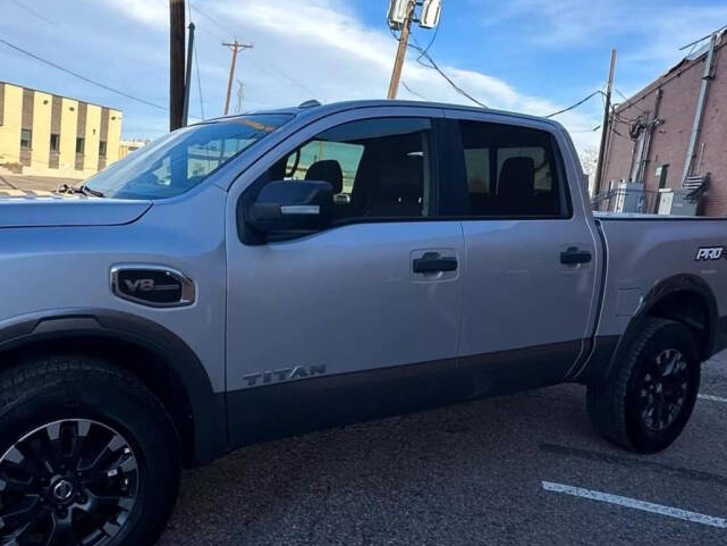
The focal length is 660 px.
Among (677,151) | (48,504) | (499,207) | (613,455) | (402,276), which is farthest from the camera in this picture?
(677,151)

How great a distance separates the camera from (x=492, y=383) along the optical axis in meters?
3.70

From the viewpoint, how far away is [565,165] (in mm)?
4174

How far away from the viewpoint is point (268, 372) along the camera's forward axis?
277 cm

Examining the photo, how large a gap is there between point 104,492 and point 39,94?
54.6 metres

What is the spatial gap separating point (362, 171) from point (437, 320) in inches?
32.1

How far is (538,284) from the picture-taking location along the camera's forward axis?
3799 millimetres

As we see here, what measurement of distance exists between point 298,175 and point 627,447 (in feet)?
9.01

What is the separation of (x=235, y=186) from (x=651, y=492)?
289 centimetres

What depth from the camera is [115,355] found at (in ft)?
7.95

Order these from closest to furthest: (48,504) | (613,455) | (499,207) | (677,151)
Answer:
1. (48,504)
2. (499,207)
3. (613,455)
4. (677,151)

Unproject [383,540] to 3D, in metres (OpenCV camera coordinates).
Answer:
(0.07, 1.21, 3.08)

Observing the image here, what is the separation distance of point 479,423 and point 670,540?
1.50 meters

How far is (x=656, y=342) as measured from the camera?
14.6ft

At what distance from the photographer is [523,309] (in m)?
3.75

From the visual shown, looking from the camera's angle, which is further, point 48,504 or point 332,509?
point 332,509

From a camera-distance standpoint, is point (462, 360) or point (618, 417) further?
point (618, 417)

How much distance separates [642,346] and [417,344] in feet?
5.82

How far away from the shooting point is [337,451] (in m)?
4.06

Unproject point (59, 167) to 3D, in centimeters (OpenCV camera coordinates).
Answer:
(-2560, -891, 5183)

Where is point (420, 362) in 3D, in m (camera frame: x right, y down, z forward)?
(0.25, 0.43, 3.31)

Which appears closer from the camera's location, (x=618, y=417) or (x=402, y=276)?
(x=402, y=276)

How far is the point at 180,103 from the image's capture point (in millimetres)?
10619
